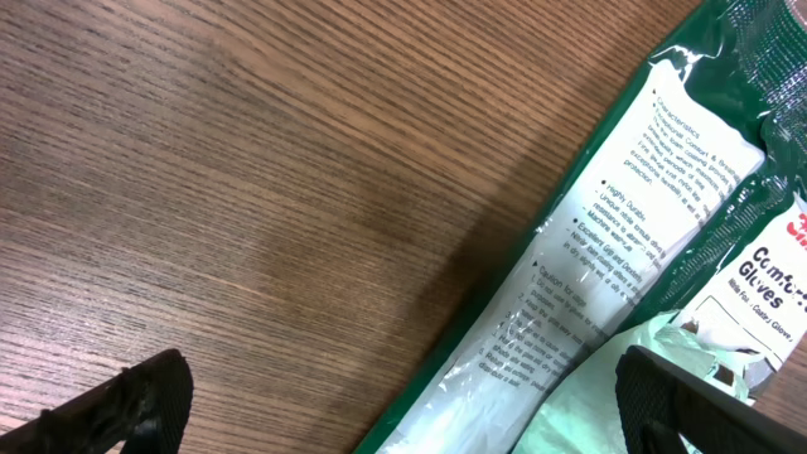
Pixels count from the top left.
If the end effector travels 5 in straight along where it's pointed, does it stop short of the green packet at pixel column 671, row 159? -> no
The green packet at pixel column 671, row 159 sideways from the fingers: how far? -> right by 94 mm
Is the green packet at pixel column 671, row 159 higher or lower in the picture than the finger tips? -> higher
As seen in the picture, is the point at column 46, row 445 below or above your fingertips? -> below
